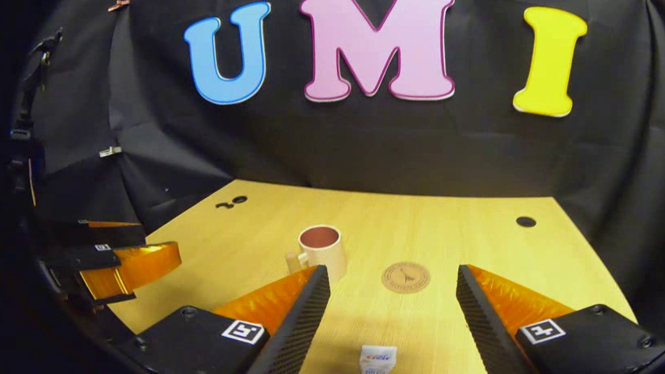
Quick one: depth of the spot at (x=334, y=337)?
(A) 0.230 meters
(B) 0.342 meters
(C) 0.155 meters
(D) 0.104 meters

B

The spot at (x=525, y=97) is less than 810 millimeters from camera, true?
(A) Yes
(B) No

A

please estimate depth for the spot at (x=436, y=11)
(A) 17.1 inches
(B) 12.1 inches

A

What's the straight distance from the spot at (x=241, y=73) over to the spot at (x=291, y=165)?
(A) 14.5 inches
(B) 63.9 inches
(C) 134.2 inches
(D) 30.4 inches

A

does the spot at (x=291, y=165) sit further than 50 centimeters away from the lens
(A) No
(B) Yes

B

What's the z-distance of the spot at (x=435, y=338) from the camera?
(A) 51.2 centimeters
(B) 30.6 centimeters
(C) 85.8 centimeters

B

